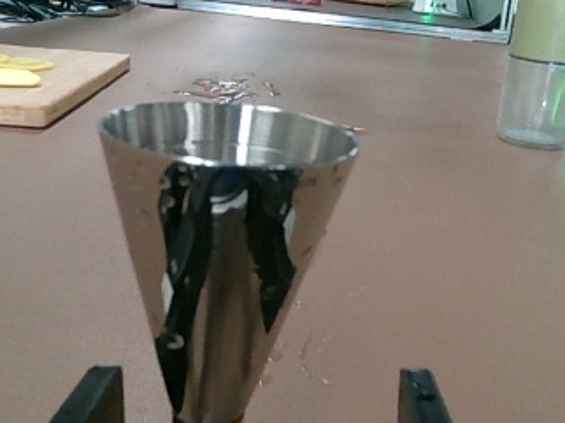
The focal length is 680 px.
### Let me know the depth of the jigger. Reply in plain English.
Relative to the camera, the jigger sits at a depth of 10.9 cm.

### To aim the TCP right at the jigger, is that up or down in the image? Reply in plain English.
To line up on the jigger, the camera view shows the gripper should go up.

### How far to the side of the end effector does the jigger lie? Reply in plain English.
The TCP must translate sideways to align with the jigger, by 0.2 cm left.

